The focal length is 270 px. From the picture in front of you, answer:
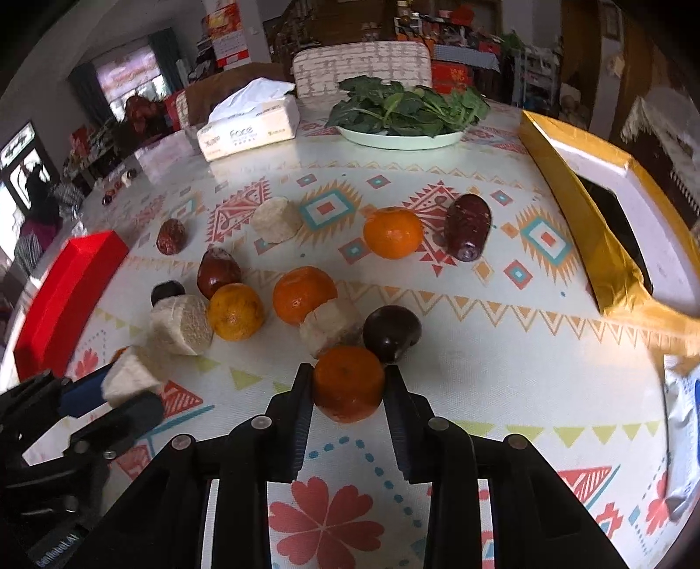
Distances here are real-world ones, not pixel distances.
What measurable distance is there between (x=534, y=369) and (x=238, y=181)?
32.8 centimetres

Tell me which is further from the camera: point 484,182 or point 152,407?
point 484,182

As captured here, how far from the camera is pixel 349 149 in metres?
0.276

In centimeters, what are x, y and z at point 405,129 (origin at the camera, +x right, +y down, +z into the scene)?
(6.1, -17.5, 22.6)

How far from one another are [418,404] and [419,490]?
0.050 m

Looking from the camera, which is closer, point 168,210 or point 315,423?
point 315,423

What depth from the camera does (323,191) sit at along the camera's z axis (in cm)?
23.0

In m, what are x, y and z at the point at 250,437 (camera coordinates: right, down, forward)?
(-0.029, 0.040, 0.069)

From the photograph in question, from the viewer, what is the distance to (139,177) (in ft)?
1.379

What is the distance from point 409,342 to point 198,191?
313 millimetres

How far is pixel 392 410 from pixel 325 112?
0.472m

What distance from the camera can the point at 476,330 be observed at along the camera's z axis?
0.452 ft

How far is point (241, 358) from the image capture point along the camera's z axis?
149mm

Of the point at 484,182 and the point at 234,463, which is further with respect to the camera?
the point at 484,182

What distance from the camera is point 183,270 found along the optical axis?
7.96 inches

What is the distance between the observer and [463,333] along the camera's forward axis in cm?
13.8

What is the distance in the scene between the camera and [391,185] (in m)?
0.222

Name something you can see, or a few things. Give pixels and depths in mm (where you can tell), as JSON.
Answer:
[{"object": "gold box", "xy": [613, 228]}, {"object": "orange mandarin", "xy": [348, 383], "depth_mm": 102}, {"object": "white packet", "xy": [683, 420]}]
